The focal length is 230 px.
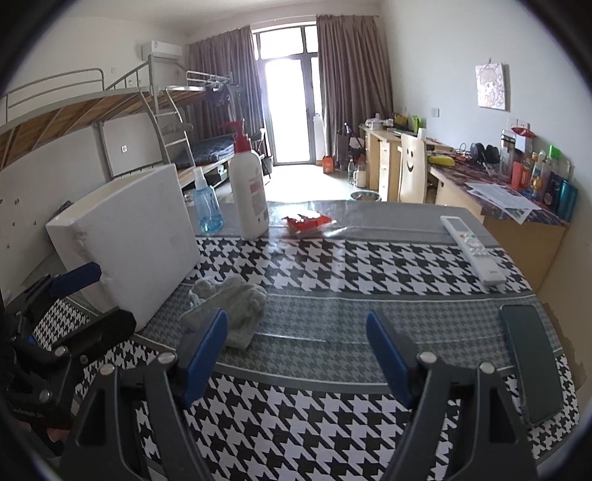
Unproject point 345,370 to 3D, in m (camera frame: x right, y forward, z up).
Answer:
(0.045, 0.185, -0.108)

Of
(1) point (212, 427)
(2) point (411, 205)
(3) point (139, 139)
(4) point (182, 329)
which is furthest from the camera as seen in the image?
(3) point (139, 139)

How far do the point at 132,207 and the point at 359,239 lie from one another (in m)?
0.331

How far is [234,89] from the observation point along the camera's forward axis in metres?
2.794

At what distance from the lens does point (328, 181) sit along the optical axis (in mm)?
2926

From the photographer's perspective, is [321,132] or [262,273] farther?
[321,132]

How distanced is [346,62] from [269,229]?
12.117 ft

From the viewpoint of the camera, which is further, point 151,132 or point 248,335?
point 151,132

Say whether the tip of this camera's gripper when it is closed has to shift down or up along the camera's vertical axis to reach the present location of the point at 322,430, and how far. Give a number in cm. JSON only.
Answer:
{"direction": "down", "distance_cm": 10.6}

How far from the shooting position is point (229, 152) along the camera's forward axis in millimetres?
3098

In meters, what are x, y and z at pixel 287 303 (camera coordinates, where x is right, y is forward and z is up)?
(-0.011, 0.261, -0.060)

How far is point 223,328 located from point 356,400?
0.439ft

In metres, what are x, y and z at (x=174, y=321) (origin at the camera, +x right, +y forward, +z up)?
(-0.153, 0.245, -0.087)

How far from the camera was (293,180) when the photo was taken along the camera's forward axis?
3085 mm

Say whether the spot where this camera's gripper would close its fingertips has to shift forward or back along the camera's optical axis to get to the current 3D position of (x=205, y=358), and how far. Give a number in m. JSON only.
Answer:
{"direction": "back", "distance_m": 0.048}

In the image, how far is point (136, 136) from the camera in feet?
7.202

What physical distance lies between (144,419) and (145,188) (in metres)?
0.256

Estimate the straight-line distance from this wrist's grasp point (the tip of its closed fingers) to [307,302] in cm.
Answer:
13.4

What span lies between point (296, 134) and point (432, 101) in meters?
2.474

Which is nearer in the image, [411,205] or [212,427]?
[212,427]

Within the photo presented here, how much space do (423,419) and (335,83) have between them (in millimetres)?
3863

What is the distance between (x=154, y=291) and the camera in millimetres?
252

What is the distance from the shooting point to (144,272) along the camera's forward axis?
0.766ft

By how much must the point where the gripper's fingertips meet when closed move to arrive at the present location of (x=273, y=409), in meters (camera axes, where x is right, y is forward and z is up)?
(-0.020, 0.030, -0.097)

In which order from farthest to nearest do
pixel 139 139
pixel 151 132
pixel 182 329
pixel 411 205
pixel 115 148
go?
1. pixel 151 132
2. pixel 139 139
3. pixel 115 148
4. pixel 411 205
5. pixel 182 329

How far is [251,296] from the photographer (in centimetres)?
22.4

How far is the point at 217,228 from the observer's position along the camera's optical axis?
43.4 centimetres
